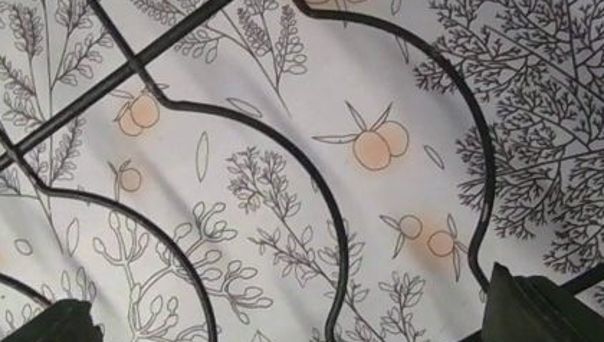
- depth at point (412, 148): 16.5 cm
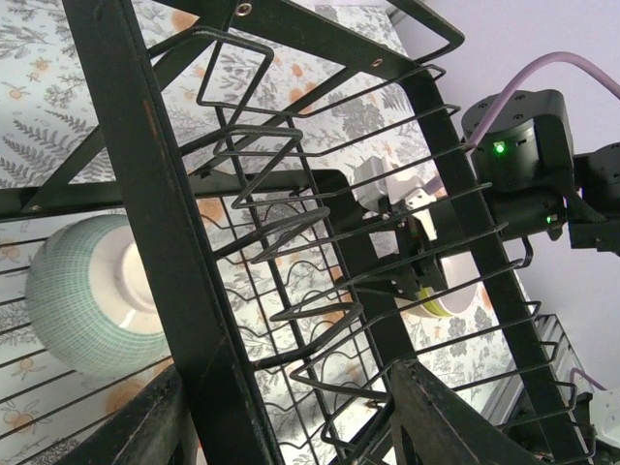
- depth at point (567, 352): 91.3 cm
